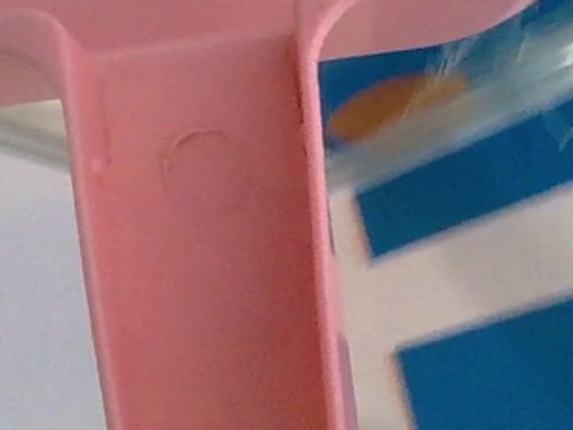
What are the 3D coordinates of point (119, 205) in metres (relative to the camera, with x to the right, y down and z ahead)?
(-0.018, -0.001, 0.079)

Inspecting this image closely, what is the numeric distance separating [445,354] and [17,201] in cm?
49.9

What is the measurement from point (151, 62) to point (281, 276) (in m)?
0.027

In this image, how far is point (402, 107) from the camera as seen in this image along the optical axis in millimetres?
857

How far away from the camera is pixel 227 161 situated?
0.080 m

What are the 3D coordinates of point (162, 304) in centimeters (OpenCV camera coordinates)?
(-1.3, 1.0, 7.8)

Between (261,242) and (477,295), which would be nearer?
(261,242)

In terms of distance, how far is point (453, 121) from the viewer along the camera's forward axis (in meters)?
0.876

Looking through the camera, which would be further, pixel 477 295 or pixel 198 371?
pixel 477 295

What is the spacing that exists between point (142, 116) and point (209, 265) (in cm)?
1.8

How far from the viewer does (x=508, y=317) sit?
816 millimetres

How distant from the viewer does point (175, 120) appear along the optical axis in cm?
8.1

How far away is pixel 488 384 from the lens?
81.3cm

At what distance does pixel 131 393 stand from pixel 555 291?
78.3 centimetres

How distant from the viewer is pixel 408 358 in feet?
2.855

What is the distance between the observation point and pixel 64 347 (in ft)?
2.074

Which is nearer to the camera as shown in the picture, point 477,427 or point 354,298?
point 477,427

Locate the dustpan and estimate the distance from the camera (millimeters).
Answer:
(216,319), 78 millimeters
